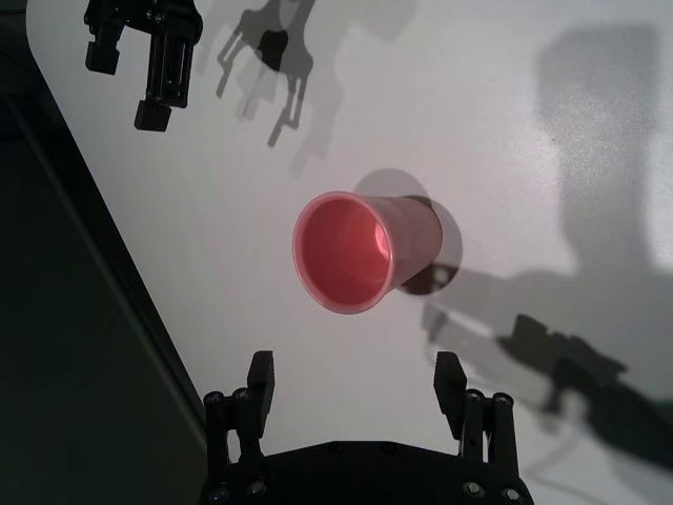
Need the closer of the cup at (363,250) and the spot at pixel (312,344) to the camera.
the cup at (363,250)
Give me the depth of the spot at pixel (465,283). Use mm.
approx. 270 mm
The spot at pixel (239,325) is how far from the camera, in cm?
approx. 42.4 cm
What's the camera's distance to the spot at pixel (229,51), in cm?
approx. 37.1 cm
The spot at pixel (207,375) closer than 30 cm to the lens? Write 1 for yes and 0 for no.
0
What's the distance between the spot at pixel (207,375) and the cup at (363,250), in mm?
approx. 285 mm
